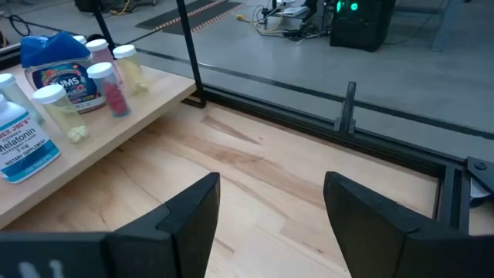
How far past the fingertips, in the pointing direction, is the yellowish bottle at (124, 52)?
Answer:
About 23.7 centimeters.
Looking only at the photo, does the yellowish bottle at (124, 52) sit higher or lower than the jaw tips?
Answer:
Higher.
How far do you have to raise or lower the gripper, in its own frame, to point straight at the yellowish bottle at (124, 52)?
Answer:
4.7 centimeters up.
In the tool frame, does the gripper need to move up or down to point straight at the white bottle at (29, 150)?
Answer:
Down.
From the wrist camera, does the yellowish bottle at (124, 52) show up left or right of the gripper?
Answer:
Left.
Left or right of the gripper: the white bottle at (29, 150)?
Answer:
Left.
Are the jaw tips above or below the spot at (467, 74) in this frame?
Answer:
Below.
